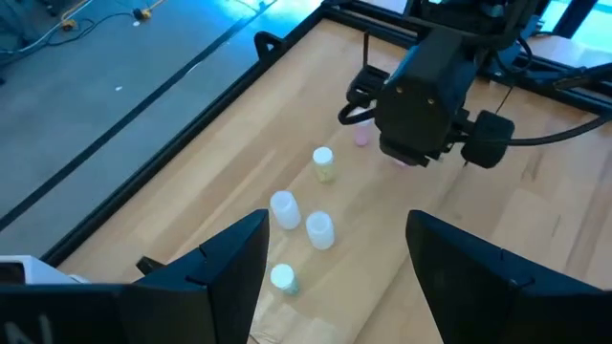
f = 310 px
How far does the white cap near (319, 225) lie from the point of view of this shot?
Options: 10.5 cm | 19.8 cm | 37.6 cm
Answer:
37.6 cm
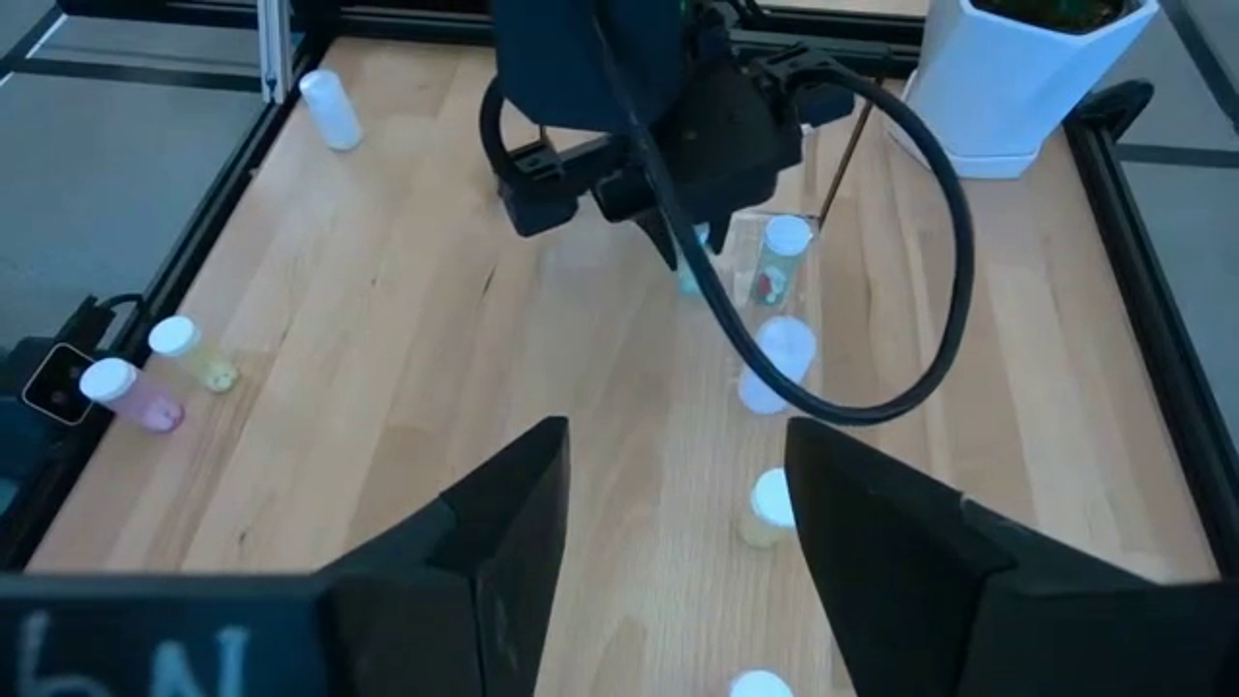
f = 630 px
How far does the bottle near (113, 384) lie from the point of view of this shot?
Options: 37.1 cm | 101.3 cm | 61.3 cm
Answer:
37.1 cm
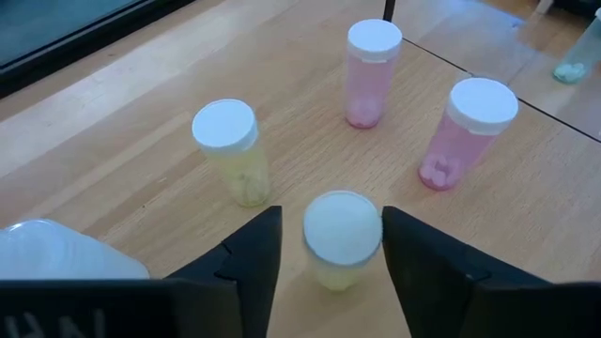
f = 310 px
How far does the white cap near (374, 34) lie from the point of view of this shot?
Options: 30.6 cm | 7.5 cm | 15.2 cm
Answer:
15.2 cm
